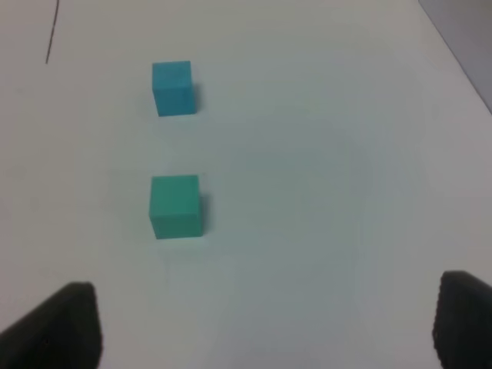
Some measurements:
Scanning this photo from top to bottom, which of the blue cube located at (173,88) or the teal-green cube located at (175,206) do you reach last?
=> the teal-green cube
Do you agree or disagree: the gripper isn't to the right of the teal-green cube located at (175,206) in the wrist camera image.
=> disagree
